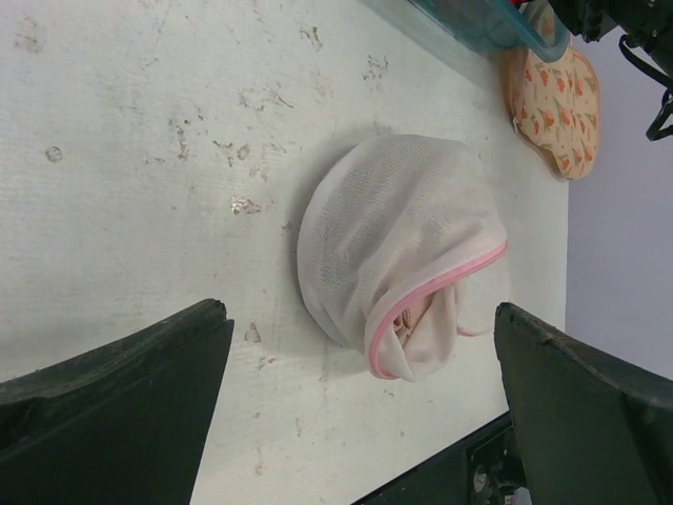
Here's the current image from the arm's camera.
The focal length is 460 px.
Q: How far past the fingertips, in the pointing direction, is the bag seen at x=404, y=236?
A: approximately 89 mm
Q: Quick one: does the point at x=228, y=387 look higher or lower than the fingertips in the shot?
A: lower
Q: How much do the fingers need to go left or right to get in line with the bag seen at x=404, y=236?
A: right 20 mm
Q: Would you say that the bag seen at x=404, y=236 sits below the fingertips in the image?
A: no
